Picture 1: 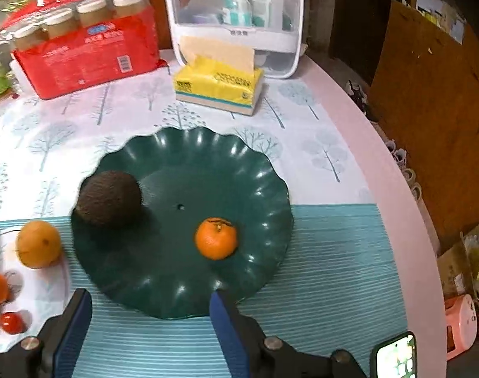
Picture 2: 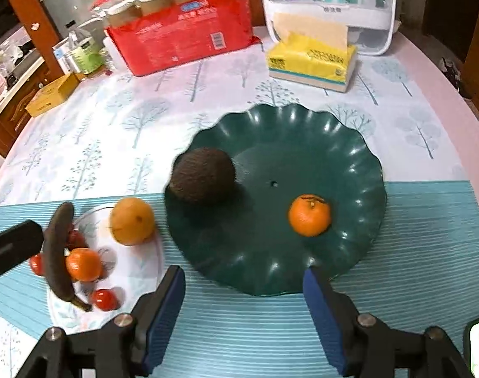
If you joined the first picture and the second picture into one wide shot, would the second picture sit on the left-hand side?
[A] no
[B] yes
B
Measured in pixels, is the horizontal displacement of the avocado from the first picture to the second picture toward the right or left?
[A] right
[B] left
A
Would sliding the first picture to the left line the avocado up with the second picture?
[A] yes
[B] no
B
